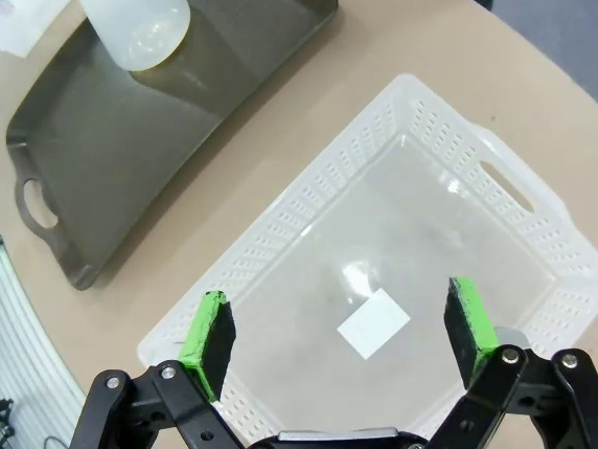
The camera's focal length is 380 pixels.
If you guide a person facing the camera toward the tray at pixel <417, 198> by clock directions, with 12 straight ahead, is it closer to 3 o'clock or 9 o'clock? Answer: 9 o'clock
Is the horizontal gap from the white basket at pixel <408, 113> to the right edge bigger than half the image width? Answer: no
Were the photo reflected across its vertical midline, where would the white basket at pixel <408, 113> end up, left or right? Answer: left
